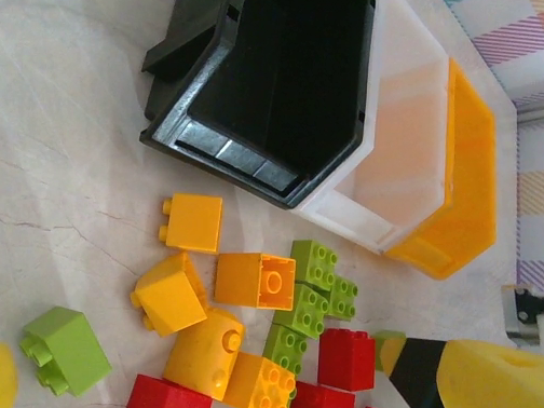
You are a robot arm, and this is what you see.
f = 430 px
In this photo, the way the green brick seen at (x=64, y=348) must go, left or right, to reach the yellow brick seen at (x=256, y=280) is right.
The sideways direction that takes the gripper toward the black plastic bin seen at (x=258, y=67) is right.
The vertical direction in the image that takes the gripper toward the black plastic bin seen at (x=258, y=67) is up.
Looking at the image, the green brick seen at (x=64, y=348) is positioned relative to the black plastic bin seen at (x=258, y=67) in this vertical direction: down.
